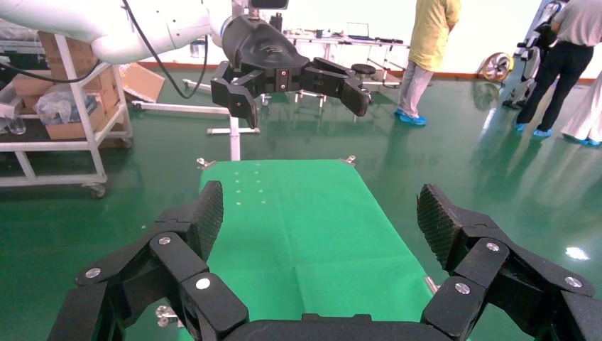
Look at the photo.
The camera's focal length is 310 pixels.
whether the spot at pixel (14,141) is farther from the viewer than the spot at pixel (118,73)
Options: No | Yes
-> No
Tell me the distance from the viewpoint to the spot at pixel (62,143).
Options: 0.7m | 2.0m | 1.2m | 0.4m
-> 2.0m
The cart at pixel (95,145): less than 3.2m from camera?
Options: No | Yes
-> Yes
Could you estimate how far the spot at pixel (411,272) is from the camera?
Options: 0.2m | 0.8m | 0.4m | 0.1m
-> 0.8m
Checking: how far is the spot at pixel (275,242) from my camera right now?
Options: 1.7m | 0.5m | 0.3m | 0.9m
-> 0.9m
